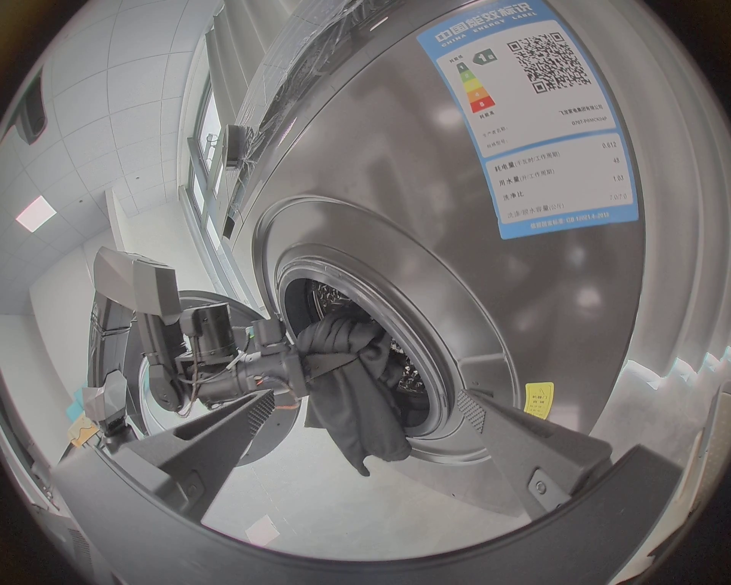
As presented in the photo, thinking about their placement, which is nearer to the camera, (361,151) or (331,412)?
(361,151)

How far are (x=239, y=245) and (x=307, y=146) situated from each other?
300mm

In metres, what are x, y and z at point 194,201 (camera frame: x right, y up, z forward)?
(-2.928, 1.564, 2.539)

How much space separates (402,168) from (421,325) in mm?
114

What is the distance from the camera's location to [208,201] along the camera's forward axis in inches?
77.20

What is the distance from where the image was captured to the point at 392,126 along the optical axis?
8.4 centimetres

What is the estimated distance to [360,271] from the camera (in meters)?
0.169

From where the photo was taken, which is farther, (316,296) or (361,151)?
(316,296)

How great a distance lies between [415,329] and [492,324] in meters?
0.066

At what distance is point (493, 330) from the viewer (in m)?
0.105

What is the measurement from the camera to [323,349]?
0.800ft

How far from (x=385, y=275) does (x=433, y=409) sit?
15.7 cm

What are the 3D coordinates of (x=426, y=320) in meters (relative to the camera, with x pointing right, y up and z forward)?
(0.047, -0.021, 0.147)

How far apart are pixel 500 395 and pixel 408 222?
14.4 cm

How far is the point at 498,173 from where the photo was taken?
67 millimetres

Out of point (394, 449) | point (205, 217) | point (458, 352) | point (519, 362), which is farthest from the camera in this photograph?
point (205, 217)

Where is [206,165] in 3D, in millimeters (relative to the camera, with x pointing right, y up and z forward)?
(-1935, 1547, 1742)

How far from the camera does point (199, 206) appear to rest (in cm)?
255.3

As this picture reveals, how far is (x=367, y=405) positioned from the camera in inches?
9.48

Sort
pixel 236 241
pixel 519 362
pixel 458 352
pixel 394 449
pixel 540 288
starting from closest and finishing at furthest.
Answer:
pixel 540 288 < pixel 519 362 < pixel 458 352 < pixel 394 449 < pixel 236 241

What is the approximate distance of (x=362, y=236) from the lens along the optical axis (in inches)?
5.65

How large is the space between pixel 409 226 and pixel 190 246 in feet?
13.394

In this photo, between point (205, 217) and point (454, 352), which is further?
point (205, 217)
